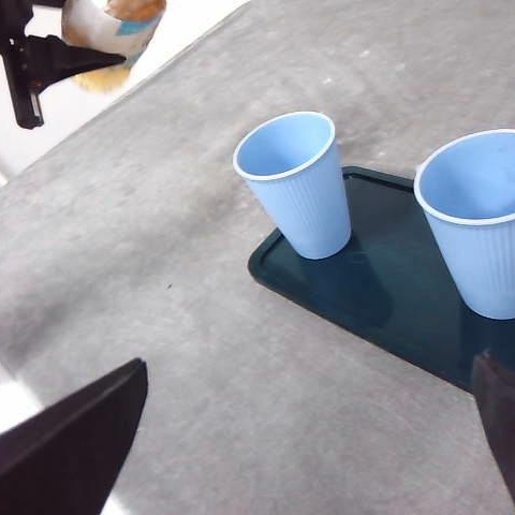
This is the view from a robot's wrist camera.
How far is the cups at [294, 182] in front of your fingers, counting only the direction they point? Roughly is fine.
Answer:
Approx. 25 cm.
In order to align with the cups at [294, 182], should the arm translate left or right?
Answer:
The answer is left.
